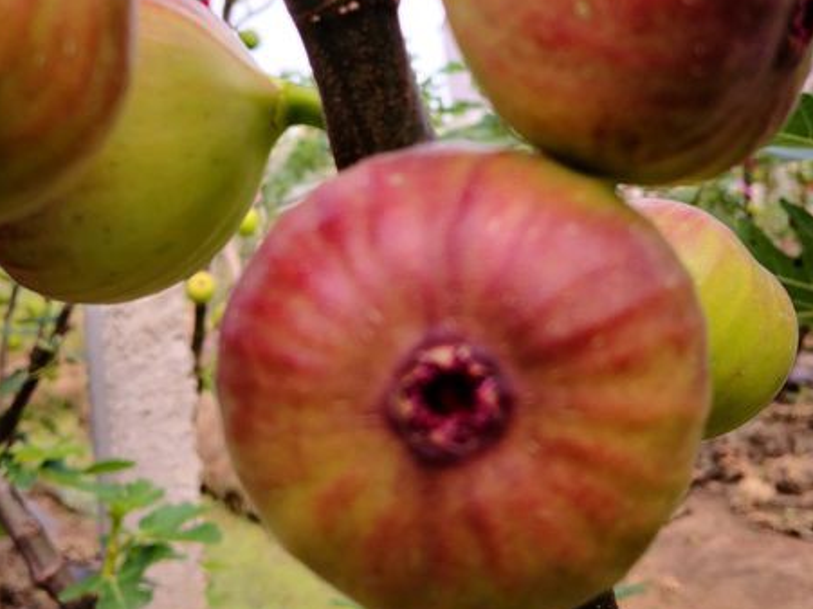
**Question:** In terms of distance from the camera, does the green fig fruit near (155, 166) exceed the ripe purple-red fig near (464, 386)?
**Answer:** yes

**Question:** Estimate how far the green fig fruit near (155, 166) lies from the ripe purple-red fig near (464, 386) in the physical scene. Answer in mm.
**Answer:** Roughly 68 mm in a straight line.

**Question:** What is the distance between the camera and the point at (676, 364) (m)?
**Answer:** That's 0.210 m.

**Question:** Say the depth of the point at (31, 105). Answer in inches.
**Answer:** The depth is 8.1 in.

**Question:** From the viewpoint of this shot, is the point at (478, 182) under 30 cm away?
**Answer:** yes

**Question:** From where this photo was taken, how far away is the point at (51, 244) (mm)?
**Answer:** 249 mm, roughly.

